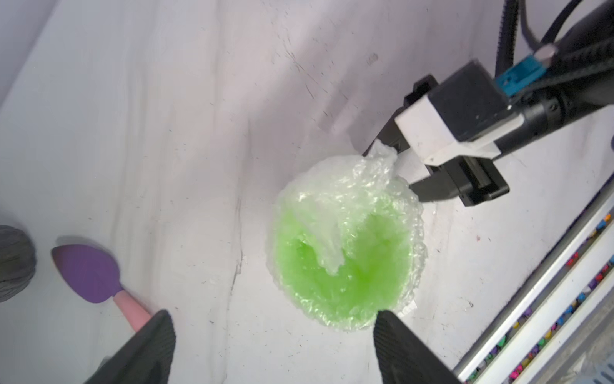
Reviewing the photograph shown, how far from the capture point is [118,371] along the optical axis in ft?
0.208

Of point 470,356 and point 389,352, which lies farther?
point 470,356

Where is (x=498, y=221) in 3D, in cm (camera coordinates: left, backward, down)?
(-21.7, -32.5, 3.1)

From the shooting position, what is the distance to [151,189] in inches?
13.33

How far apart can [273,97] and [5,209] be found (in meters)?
0.440

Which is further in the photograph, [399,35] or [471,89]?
[399,35]

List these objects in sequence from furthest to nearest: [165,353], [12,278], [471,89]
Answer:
[12,278]
[471,89]
[165,353]

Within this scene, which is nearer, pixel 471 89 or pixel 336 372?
pixel 471 89

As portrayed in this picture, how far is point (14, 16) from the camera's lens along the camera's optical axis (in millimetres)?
309

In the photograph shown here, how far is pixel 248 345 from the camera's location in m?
0.343

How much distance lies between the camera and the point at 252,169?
33.2 centimetres

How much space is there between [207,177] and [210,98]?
3.90 inches

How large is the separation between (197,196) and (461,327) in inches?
14.03

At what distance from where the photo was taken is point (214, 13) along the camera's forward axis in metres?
0.324

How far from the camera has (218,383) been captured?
34.8 centimetres

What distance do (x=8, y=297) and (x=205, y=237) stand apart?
0.287 metres

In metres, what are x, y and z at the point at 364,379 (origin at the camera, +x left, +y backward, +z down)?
(-0.069, -0.339, 0.215)

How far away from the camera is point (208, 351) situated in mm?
346

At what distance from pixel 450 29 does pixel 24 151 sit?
608mm

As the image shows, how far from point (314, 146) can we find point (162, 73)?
0.752 ft

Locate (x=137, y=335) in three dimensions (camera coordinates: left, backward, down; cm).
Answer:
(5.2, -7.6, 4.1)

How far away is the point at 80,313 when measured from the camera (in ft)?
1.154

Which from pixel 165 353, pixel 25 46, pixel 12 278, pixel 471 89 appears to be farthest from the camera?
pixel 25 46
